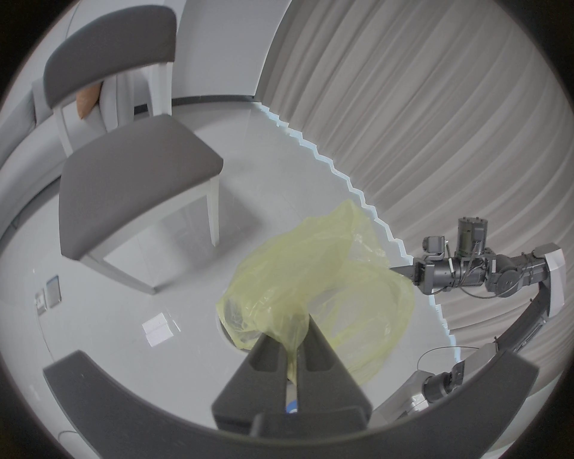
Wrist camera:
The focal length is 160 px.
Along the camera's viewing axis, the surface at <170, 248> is 559 millimeters out.
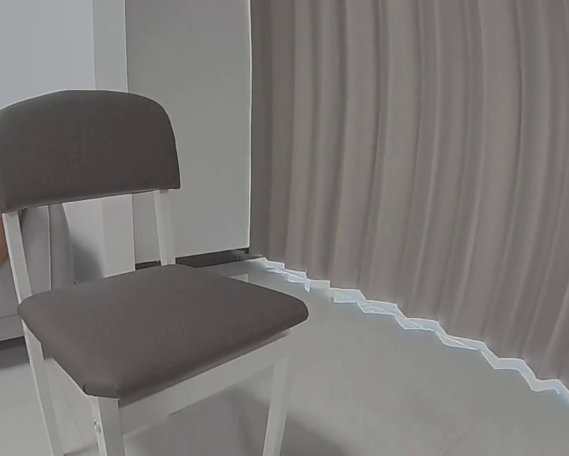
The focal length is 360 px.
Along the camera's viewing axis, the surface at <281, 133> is 2277 millimeters out.
